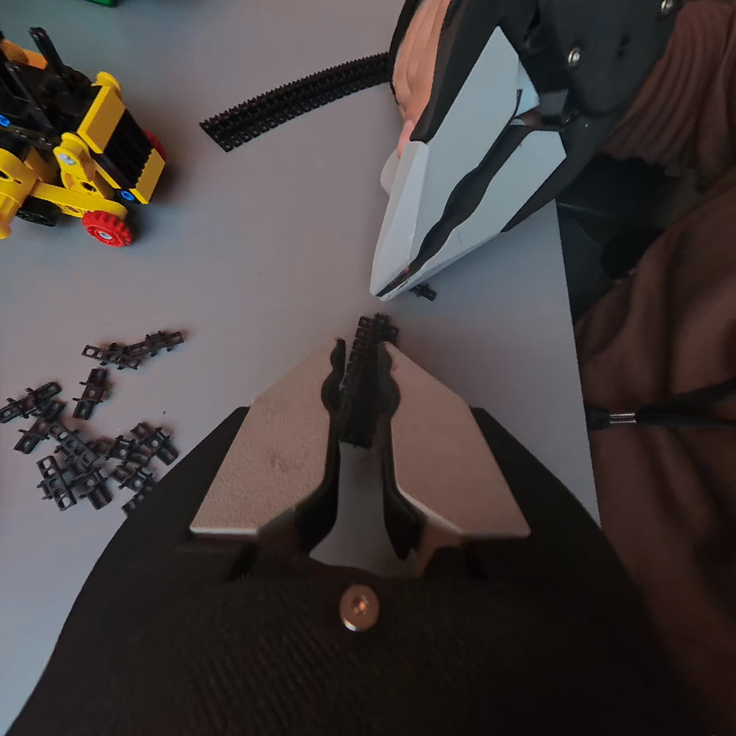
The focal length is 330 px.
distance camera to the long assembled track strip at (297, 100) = 203mm
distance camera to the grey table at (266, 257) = 171mm
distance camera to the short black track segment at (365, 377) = 165mm
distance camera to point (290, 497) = 69mm
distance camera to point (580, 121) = 146mm
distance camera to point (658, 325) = 238mm
